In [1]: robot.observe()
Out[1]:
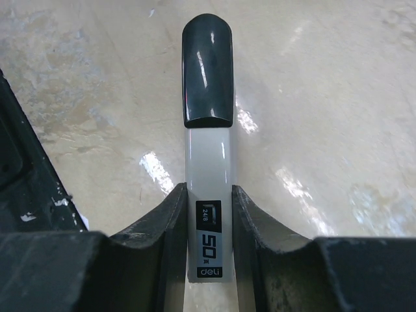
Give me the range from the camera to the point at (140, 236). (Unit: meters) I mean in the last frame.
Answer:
roughly 0.074 metres
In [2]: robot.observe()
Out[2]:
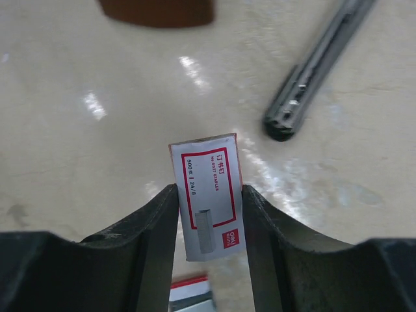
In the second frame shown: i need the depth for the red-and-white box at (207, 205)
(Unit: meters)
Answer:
roughly 0.146 metres
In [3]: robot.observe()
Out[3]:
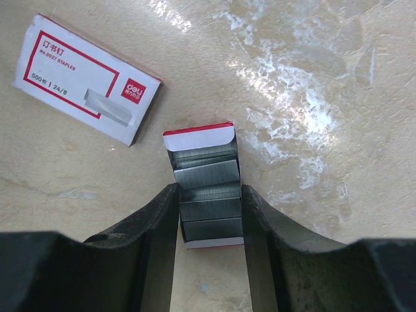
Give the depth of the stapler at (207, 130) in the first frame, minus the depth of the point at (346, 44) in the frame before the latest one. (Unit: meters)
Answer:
-0.062 metres
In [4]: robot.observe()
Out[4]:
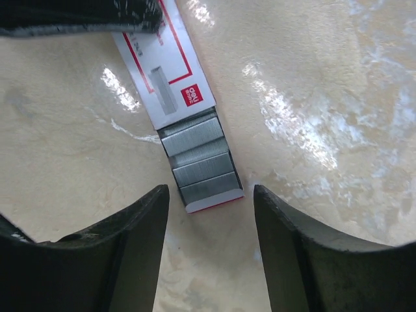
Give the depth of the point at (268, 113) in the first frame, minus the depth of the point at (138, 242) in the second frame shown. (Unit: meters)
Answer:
0.126 metres
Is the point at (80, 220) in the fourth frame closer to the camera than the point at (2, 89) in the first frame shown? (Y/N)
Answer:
Y
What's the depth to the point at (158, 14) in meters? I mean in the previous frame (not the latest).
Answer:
roughly 0.132 metres
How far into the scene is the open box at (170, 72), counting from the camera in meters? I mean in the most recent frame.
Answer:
roughly 0.141 metres
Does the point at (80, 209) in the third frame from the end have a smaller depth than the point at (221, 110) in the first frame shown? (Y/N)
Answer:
N
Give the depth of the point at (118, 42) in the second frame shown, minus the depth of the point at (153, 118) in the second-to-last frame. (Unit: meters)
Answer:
0.068 metres
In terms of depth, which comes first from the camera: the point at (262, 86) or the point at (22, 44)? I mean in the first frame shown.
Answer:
the point at (262, 86)
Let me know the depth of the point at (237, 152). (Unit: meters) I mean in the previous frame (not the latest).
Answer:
roughly 0.137 metres
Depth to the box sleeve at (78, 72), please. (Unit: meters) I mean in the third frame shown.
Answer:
roughly 0.128 metres
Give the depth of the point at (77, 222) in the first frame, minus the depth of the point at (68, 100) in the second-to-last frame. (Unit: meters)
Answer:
0.068 metres
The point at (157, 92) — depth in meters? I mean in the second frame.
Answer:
roughly 0.216 metres
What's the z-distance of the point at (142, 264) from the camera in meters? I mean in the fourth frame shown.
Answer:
roughly 0.098 metres
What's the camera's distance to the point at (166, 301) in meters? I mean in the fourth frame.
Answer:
roughly 0.189 metres
